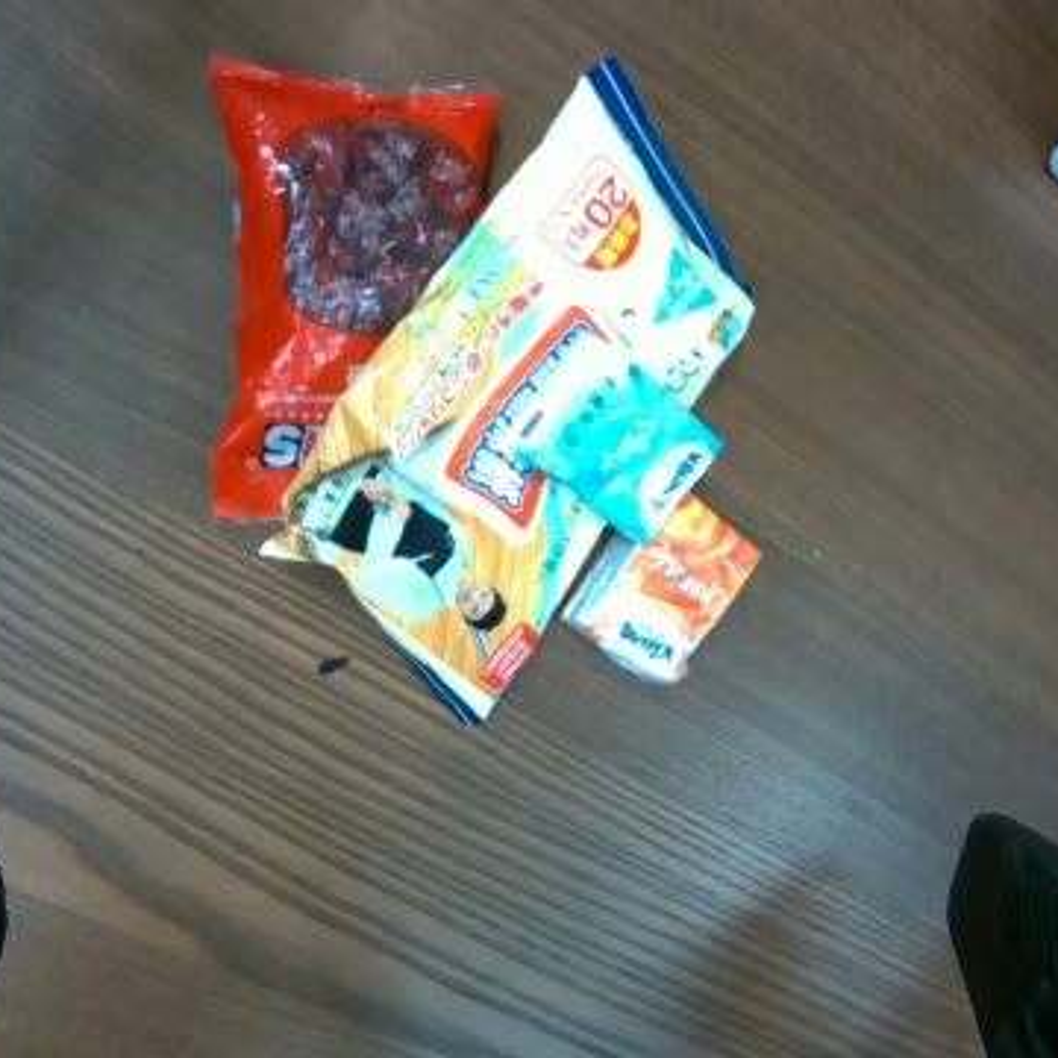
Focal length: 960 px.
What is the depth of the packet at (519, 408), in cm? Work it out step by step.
True span ≈ 20.8 cm
Edges: (373, 613), (681, 183)
Span in the image = √((681 − 373)² + (613 − 183)²) = 529 px
Distance from the camera = focal length × true span ÷ span in the image = 960 × 20.8 ÷ 529 = 37.7 cm
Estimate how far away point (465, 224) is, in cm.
35.9
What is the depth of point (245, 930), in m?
0.38
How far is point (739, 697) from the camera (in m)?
0.44
